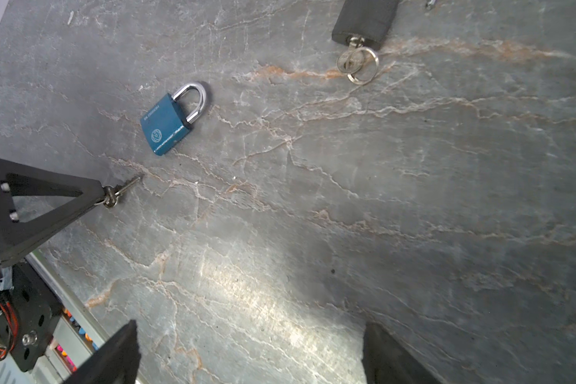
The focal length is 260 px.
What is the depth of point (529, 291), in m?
0.13
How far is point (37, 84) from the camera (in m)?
0.32
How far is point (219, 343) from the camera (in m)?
0.18
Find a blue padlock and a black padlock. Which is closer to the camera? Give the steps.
Blue padlock: at (165, 123), depth ≈ 21.1 cm
Black padlock: at (370, 10), depth ≈ 16.3 cm
Compare the depths: 16.3 < 21.1
Closer: black padlock
